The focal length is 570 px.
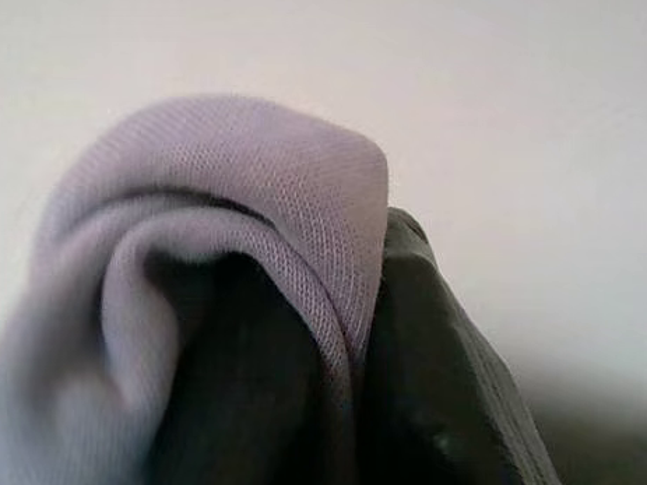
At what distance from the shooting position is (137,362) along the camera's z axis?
0.06 metres

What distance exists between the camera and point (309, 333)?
0.06 meters

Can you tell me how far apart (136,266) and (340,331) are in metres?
0.02

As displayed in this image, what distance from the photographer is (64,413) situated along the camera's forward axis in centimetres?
6.0

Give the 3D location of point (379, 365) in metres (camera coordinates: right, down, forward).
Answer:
(0.006, 0.013, 0.062)

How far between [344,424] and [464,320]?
19 millimetres

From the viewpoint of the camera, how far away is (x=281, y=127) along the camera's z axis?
6.8 cm

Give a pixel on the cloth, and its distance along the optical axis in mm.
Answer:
(221, 236), 63 mm

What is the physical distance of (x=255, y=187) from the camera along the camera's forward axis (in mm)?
64

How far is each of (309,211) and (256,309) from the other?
12 millimetres

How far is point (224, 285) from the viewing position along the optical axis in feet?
0.22

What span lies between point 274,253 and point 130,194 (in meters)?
0.02

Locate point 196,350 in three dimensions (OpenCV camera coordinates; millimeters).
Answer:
(-14, 11, 61)

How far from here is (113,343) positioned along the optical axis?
0.06 metres

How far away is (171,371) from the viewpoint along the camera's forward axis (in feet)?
0.19
